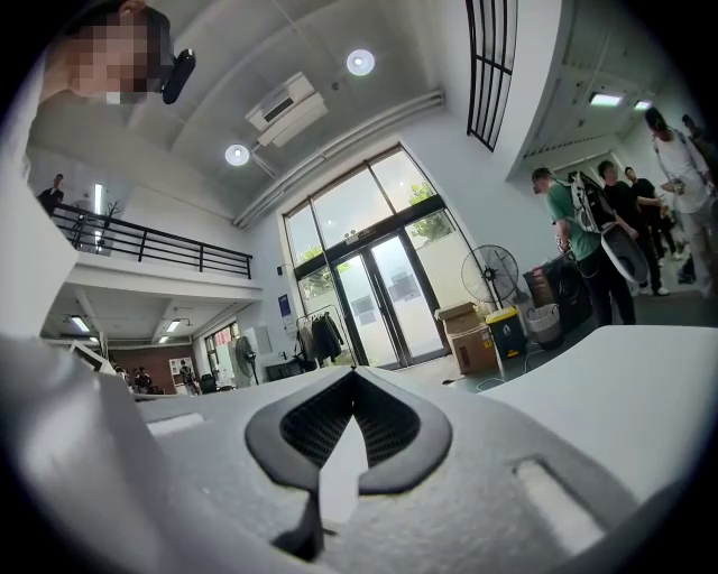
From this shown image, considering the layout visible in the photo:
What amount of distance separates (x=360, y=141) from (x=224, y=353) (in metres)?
7.098

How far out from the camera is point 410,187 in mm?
3105

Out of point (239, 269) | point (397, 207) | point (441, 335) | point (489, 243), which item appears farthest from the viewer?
point (239, 269)

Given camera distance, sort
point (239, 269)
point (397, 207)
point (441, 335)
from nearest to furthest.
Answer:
point (441, 335), point (397, 207), point (239, 269)

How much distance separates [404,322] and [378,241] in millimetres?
1594

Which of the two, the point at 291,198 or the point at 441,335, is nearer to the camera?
the point at 441,335

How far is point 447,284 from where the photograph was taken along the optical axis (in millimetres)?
2664

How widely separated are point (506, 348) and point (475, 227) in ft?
5.991

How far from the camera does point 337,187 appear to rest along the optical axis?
381.8cm

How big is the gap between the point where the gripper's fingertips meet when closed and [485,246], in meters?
2.851

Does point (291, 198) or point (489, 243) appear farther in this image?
point (291, 198)

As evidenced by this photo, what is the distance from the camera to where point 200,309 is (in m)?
3.596

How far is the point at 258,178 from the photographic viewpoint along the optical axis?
3.984 m

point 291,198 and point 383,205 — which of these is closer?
point 383,205

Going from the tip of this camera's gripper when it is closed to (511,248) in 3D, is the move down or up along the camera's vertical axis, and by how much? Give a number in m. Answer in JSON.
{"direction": "up", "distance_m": 0.573}

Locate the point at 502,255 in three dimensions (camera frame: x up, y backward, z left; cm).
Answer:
(41.2, -206.1, -219.3)

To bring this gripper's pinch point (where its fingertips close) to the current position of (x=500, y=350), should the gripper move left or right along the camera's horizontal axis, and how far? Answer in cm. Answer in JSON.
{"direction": "right", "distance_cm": 169.7}

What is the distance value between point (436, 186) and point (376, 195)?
125.1 centimetres

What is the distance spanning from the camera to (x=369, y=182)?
11.417ft

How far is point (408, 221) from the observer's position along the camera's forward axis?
299.6 cm

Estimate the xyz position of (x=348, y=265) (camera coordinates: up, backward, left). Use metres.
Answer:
(0.356, -3.442, 0.143)

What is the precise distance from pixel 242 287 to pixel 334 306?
2.242m

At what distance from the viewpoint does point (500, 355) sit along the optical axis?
1.538 meters

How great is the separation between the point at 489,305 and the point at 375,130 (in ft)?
13.809

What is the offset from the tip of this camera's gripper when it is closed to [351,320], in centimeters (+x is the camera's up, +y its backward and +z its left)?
(-67.7, -314.4, 6.4)

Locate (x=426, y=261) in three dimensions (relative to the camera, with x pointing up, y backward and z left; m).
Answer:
(0.367, -2.847, -1.259)

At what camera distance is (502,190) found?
211.1cm
